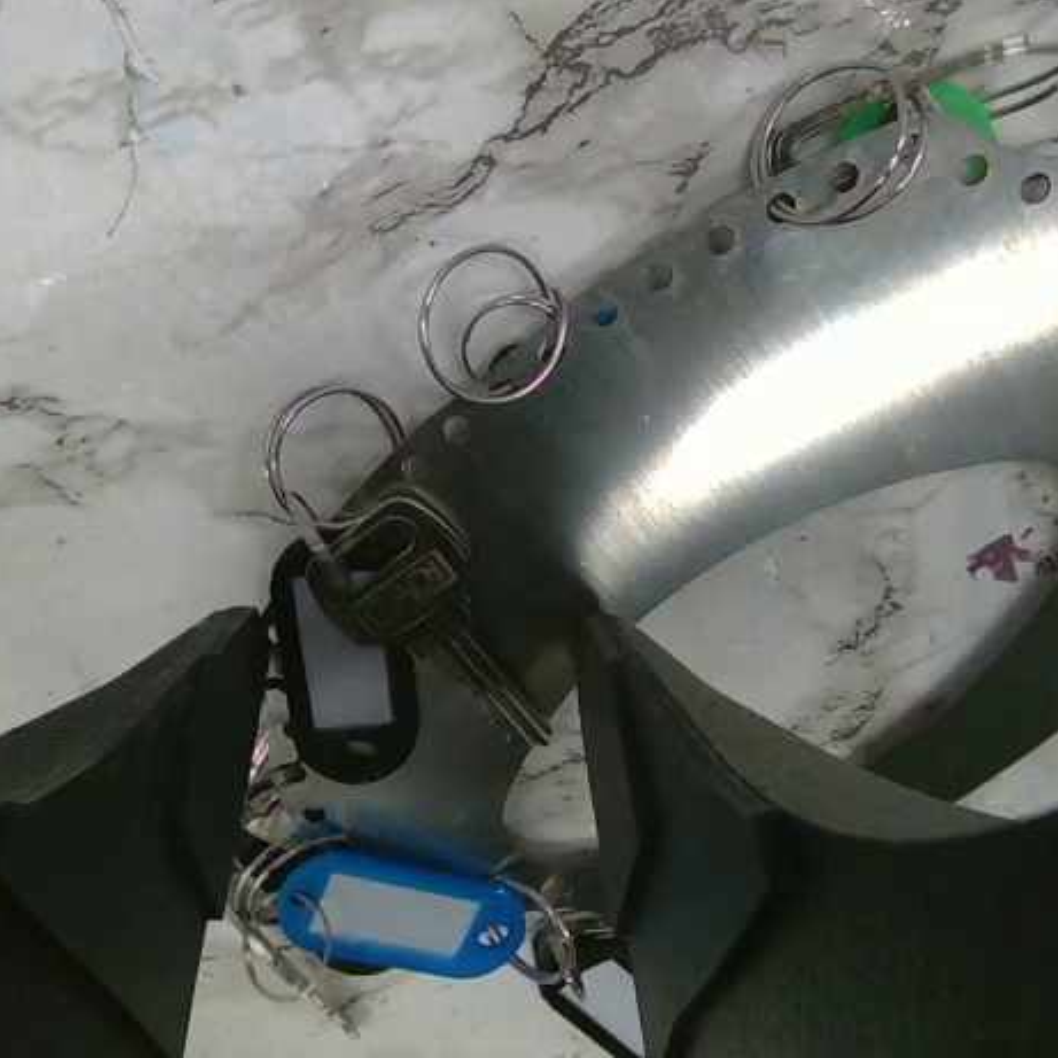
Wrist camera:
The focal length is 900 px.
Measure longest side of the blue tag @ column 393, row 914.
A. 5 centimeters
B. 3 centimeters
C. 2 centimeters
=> A
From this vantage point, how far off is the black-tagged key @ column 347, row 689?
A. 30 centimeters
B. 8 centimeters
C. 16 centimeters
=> C
